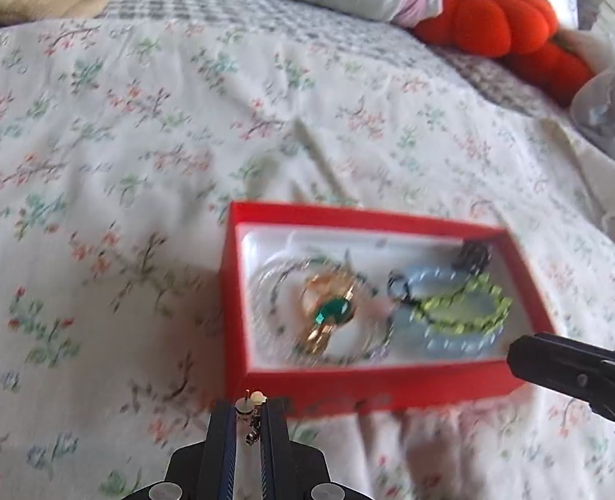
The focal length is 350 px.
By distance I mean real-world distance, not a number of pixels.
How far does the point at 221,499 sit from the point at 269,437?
26 mm

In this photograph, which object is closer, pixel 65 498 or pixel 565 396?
pixel 65 498

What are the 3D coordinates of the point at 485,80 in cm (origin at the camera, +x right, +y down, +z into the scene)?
(33.8, -32.1, 68.3)

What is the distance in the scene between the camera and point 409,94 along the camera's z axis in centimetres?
46.4

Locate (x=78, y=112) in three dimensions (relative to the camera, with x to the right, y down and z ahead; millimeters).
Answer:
(-207, -135, 331)

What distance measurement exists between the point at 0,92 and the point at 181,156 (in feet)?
0.717

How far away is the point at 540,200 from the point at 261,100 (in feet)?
1.178

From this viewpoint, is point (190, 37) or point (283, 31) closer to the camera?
point (190, 37)

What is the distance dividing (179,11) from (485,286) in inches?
17.31

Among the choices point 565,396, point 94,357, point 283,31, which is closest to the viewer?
point 94,357

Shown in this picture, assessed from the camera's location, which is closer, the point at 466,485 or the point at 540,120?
the point at 466,485

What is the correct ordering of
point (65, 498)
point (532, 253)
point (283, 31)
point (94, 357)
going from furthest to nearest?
point (283, 31), point (532, 253), point (94, 357), point (65, 498)

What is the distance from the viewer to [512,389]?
22.8 cm

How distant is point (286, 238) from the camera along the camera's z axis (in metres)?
0.219

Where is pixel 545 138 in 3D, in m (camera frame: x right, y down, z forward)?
(0.363, -0.175, 0.540)

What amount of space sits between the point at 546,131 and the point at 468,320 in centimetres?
49.1

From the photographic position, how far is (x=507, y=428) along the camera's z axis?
21.7 cm

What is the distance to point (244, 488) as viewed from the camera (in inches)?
6.40

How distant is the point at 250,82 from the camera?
39.1 cm

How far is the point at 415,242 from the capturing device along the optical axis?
0.240 m

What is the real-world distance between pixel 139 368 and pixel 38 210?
13.0 centimetres

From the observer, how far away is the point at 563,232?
0.405 metres

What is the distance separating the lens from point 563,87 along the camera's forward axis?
28.25 inches
